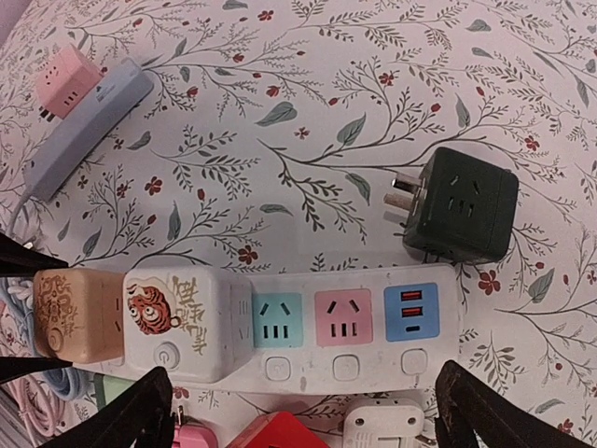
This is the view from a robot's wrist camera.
- Would a straight-line move of 300 mm from the gripper's fingertips be too short to reach the beige plug at pixel (77, 308)? Return a boolean.
- False
- The pink plug at pixel (189, 436) is where the beige plug at pixel (77, 308) has to end up. Which way does it move, left or right?
- Right
- Which direction on screen, down or up, brings the pink plug at pixel (189, 436) to the beige plug at pixel (77, 308)?
- Up
- Would going 30 mm forward leave the gripper's fingertips short of the pink plug at pixel (189, 436)? Return a boolean.
- True
